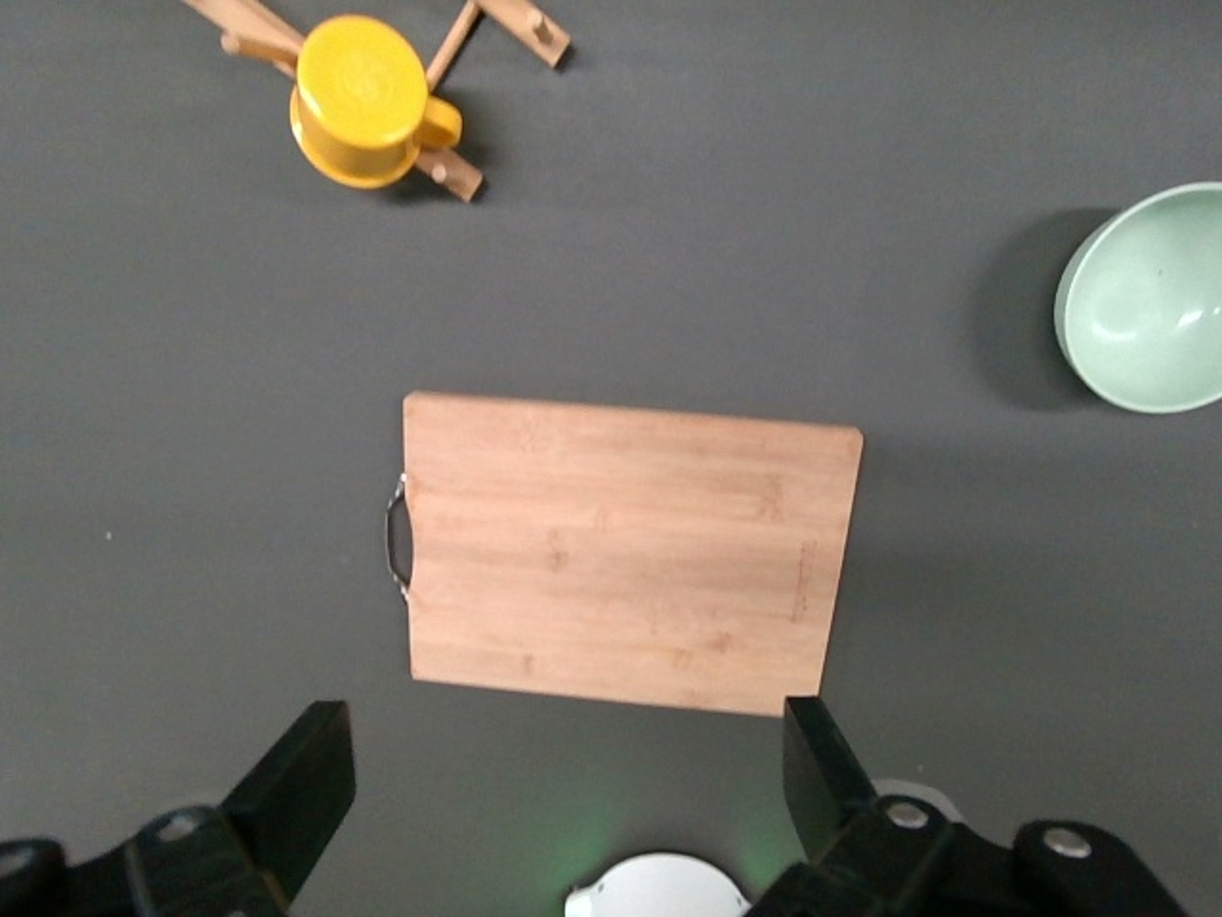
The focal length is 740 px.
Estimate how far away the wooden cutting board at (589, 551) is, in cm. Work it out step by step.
Physical size ≈ 32.4 cm
Opposite edges: (413, 535), (839, 574)
Size in pixels = √((839 − 413)² + (574 − 535)²) = 428 px
Depth = focal length × physical size / size in pixels = 740 × 32.4 / 428 = 56.0 cm
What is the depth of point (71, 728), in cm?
66.5
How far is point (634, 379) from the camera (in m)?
0.532
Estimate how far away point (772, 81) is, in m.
0.468
